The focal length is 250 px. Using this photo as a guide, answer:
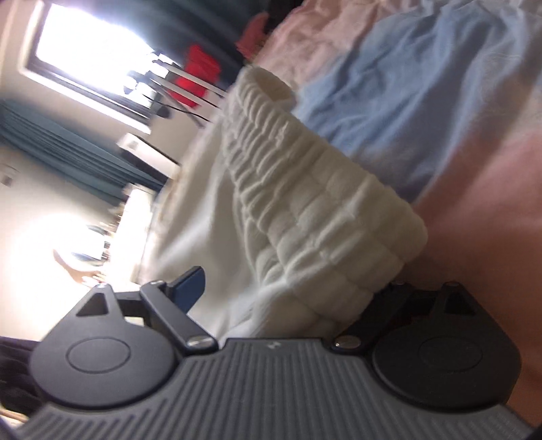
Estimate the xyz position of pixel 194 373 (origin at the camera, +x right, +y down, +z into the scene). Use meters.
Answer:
(-0.018, 0.036, 0.045)

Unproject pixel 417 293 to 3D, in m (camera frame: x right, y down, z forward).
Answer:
(0.052, 0.031, 0.078)

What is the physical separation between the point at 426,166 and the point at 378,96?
9.9cm

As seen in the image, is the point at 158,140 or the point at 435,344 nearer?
the point at 435,344

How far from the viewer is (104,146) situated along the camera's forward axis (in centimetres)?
163.7

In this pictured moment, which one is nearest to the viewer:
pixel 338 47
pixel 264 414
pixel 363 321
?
pixel 264 414

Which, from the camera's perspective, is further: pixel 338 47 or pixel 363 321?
pixel 338 47

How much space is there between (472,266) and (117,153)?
2152 mm

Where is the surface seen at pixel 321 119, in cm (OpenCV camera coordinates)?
(4.7, -9.3, 24.8)

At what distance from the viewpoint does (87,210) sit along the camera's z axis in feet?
5.596

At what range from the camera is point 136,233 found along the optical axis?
1.524 metres

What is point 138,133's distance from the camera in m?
1.690

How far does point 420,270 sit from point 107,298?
0.138 m

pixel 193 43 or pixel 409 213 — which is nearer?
pixel 409 213

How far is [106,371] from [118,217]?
6.674 feet

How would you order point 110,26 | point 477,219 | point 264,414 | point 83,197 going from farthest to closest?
point 83,197
point 110,26
point 477,219
point 264,414

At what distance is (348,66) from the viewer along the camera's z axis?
24.4 centimetres

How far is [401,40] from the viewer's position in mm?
192

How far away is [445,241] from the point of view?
0.105 m

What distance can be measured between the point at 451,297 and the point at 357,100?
0.653ft

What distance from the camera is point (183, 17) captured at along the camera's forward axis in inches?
42.55

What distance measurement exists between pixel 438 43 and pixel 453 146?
120 mm

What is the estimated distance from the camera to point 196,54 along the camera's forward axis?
3.290 feet
